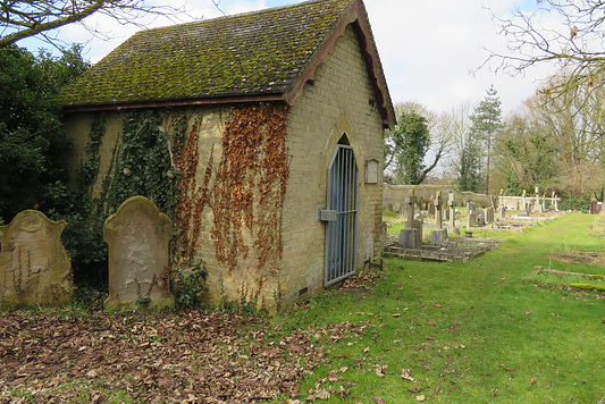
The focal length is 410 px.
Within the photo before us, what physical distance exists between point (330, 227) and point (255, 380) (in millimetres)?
4173

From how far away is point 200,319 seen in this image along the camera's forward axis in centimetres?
688

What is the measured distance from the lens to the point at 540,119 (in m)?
38.5

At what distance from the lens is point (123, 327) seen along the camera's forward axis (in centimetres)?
637

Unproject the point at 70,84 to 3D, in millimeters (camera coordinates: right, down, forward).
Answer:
(-5737, -2921, 10380)

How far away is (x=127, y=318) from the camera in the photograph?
675cm

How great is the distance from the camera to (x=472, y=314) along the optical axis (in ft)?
23.9

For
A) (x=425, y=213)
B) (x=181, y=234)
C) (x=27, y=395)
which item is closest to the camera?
(x=27, y=395)

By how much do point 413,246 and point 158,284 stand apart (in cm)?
867

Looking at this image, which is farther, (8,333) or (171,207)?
(171,207)

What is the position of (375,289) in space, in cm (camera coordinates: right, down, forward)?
(159, 192, 890)

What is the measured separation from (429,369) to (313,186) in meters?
3.92

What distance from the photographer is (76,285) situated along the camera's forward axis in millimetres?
8157

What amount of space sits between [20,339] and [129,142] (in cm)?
414

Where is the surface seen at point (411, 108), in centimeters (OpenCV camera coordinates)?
(1065, -915, 3939)

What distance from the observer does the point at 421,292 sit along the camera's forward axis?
8744 millimetres

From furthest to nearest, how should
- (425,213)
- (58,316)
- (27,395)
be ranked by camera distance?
(425,213) → (58,316) → (27,395)

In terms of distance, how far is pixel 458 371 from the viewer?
5.15 metres

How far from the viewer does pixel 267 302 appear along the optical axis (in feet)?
23.2

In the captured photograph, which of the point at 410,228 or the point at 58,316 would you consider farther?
the point at 410,228

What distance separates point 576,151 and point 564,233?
11.9 m

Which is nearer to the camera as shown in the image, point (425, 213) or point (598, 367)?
point (598, 367)

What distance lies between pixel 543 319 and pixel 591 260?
21.6ft
